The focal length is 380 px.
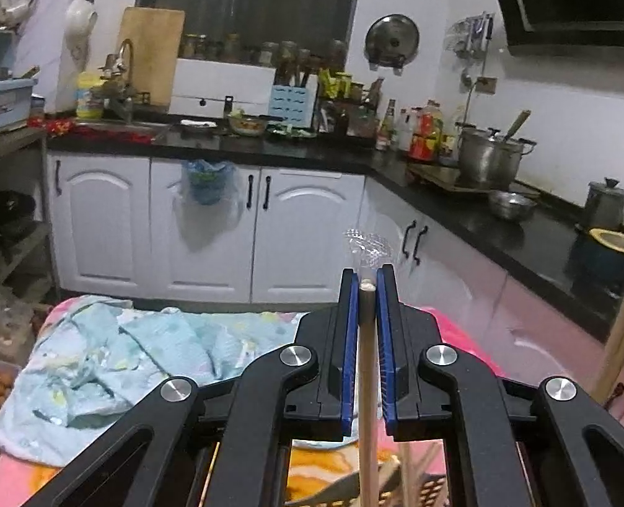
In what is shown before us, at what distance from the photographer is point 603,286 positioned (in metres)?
0.591

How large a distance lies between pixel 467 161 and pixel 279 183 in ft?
2.236

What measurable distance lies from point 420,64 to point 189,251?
151.0 cm

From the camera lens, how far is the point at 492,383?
6.5 cm

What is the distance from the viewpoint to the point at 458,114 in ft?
5.571

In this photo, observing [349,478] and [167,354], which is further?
[167,354]

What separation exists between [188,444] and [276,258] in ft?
4.844

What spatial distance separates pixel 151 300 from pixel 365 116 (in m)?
1.318

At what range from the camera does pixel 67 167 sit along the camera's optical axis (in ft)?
3.880

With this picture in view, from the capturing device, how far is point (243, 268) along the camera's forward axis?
5.005 feet

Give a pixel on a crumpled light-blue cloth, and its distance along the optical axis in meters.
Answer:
[114,356], 0.502 meters

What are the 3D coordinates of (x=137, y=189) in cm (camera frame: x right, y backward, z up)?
(-64.2, -128.2, 21.0)

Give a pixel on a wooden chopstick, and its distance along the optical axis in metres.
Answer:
(365, 418), 0.133 metres

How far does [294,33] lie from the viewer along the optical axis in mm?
1732

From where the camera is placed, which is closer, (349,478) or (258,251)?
(349,478)

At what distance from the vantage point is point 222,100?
5.641 ft

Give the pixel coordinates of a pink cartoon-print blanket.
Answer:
(15, 480)

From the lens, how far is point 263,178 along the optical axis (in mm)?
1376

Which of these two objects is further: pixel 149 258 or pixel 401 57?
pixel 401 57

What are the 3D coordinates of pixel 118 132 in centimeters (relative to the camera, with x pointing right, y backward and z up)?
(-71.3, -120.7, 40.1)

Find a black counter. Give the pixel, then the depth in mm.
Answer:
(517, 231), 859 mm
